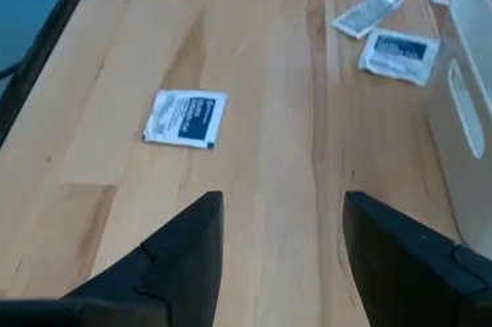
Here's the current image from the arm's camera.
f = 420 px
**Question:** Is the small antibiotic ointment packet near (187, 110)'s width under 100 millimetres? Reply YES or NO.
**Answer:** YES

